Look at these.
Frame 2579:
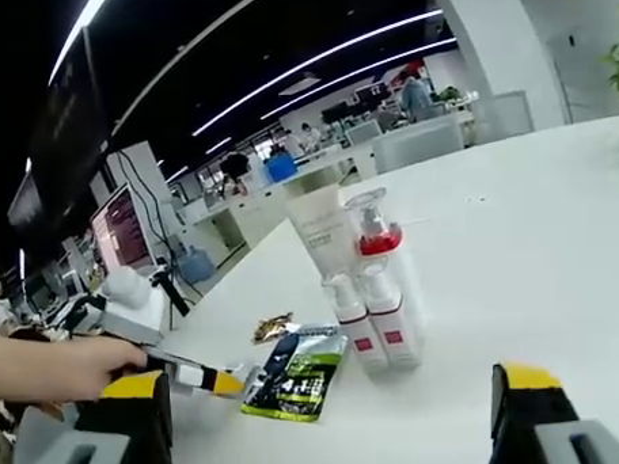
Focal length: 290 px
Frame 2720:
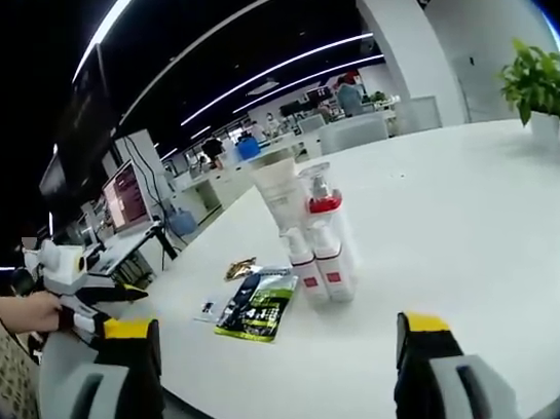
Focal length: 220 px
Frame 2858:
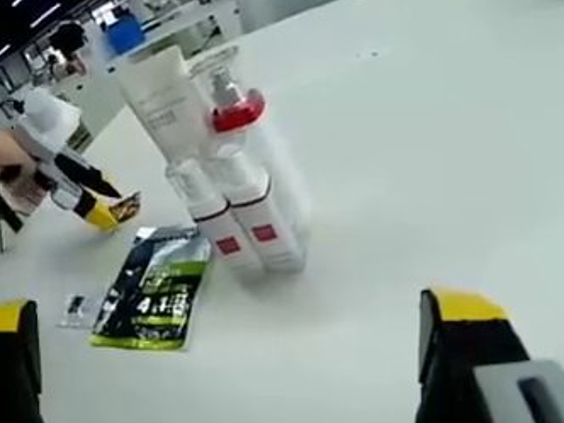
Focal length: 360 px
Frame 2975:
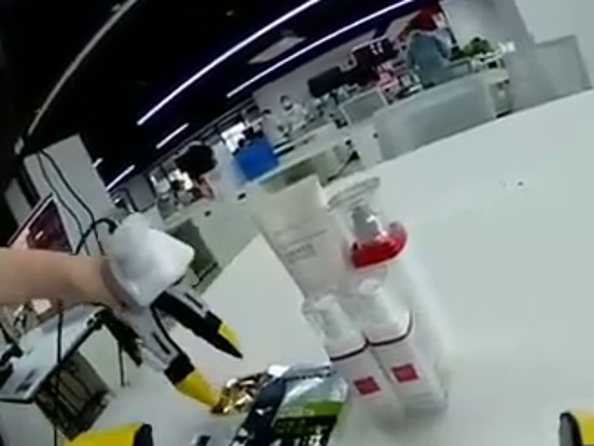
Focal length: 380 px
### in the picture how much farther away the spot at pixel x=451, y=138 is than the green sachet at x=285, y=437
about 2.4 ft

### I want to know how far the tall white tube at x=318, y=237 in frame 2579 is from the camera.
about 0.9 ft

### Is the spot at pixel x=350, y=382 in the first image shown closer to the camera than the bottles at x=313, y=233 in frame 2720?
no

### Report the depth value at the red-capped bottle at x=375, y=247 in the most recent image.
about 0.8 ft

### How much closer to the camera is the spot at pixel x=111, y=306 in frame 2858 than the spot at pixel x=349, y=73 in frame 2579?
15.4 ft

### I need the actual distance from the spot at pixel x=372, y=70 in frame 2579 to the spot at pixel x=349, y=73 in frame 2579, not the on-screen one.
about 1.5 ft

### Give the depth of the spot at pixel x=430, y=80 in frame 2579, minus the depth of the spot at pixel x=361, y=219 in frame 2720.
14.2 ft

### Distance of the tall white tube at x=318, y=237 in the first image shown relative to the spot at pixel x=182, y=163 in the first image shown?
about 19.8 ft

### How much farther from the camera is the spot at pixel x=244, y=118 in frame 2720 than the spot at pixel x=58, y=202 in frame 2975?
15.2 ft

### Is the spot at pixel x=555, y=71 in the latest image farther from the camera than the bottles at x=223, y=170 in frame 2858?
yes

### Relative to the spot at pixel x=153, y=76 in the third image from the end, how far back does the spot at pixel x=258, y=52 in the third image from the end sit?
about 2.7 ft

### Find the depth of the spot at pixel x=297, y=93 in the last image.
about 17.3 ft

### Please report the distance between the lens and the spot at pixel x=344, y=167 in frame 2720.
about 2.6 ft

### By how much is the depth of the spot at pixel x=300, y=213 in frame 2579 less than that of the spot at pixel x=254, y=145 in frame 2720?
9.0 ft

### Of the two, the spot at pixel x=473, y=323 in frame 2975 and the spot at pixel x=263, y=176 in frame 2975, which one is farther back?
the spot at pixel x=263, y=176 in frame 2975

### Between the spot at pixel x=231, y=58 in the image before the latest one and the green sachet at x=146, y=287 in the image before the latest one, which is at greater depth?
the green sachet at x=146, y=287 in the image before the latest one

